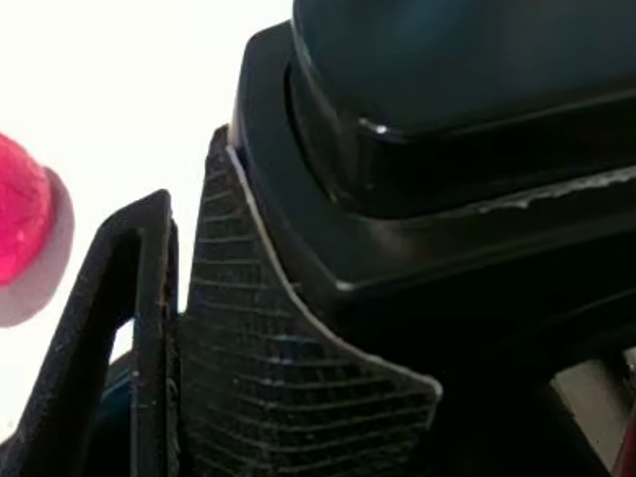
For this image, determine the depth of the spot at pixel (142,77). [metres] 0.46 m
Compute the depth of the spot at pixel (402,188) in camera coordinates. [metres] 0.08 m
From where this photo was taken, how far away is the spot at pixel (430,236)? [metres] 0.08 m
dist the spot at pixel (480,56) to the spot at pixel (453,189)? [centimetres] 1 cm
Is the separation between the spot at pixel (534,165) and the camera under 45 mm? nope
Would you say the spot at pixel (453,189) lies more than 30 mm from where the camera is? yep
